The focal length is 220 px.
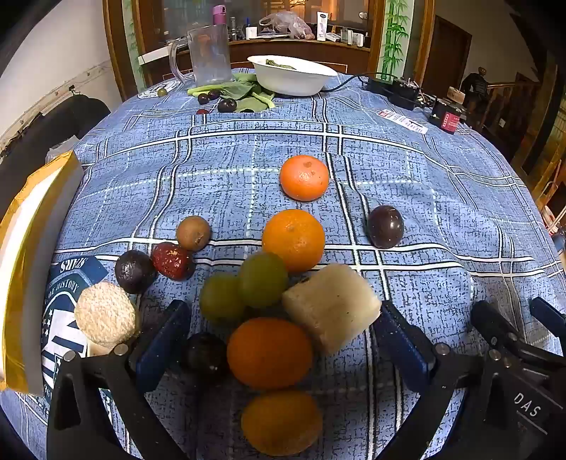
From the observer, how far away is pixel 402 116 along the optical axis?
0.956 ft

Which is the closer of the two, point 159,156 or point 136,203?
point 136,203

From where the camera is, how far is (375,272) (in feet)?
0.410

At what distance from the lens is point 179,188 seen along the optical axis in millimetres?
168

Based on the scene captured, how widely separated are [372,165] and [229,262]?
15.5cm

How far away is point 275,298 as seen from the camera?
0.096 metres

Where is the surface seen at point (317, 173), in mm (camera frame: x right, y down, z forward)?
(25, -45, 145)

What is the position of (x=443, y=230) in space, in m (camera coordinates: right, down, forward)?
(0.134, -0.006, 0.144)

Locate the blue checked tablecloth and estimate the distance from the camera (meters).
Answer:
[442, 198], 0.147 meters

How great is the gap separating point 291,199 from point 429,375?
14.1 centimetres

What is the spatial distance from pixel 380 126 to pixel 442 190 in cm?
12.3

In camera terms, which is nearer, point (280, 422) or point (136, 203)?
point (280, 422)

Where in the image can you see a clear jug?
[209, 55]

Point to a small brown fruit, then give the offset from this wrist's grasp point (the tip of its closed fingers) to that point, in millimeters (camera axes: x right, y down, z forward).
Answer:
(194, 233), offset (-53, -38, -7)

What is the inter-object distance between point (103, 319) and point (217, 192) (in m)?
0.124

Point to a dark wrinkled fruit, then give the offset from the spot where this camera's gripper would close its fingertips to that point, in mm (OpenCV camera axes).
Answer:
(133, 271), offset (-87, -15, -25)

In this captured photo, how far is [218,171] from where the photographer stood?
0.177 metres

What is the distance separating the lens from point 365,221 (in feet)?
0.488

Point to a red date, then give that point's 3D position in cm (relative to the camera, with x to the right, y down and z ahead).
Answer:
[172, 260], at (-6.3, 1.3, 11.3)

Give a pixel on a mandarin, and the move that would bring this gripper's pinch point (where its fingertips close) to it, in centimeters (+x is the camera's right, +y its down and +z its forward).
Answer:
[304, 178], offset (1.6, -7.6, 1.4)

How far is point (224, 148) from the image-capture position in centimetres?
20.0

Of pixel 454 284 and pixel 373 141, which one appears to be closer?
pixel 454 284

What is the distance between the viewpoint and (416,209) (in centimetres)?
15.6
